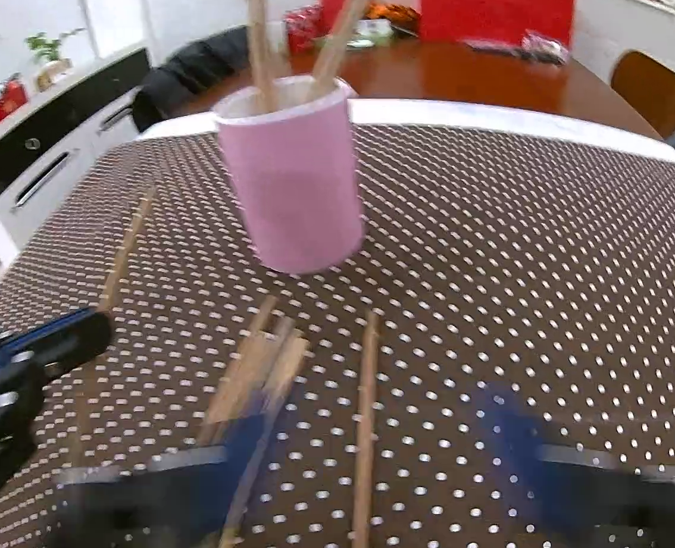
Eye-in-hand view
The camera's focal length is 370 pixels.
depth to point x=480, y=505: 0.125 m
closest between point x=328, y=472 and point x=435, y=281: point x=328, y=472
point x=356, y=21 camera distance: 0.192 m
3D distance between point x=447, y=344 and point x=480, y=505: 0.086 m
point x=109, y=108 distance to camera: 1.068 m
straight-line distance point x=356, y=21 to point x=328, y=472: 0.252 m
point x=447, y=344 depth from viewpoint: 0.185 m
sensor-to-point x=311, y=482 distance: 0.146 m
